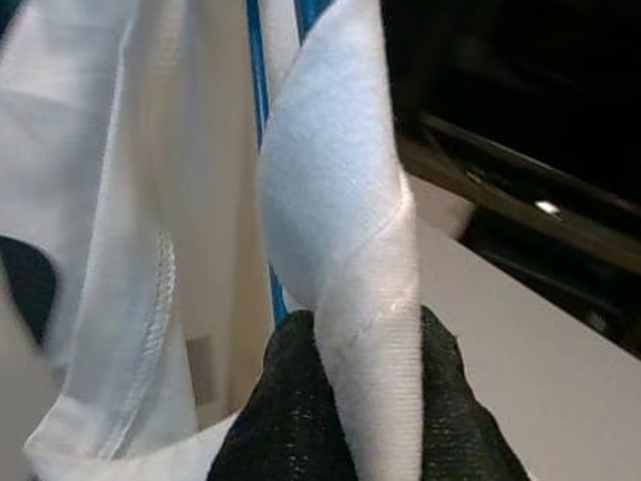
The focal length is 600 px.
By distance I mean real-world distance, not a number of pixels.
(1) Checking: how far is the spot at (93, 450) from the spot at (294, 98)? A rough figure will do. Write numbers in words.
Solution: Thirteen centimetres.
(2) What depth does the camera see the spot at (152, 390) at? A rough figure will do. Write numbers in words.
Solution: Seventeen centimetres.
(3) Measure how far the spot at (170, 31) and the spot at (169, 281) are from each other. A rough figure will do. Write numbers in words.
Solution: Seven centimetres.
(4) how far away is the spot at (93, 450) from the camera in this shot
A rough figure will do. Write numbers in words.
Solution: Sixteen centimetres.
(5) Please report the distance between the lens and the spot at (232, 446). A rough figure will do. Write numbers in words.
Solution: Six centimetres.
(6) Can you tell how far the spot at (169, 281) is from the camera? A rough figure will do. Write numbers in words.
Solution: Seventeen centimetres.
